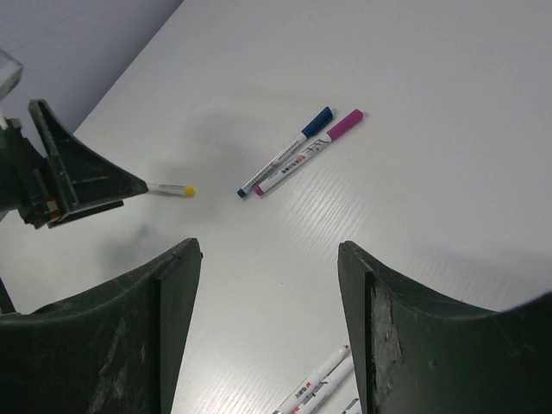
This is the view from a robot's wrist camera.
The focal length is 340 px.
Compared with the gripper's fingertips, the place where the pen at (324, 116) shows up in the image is higher.
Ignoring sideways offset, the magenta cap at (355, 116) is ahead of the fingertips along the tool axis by 21.8 centimetres.
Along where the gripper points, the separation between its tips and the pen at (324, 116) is 23.3 centimetres.
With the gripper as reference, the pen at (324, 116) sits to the right.
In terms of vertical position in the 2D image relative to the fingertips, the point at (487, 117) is further up.
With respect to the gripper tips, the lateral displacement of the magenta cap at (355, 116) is 8.0 centimetres to the right.
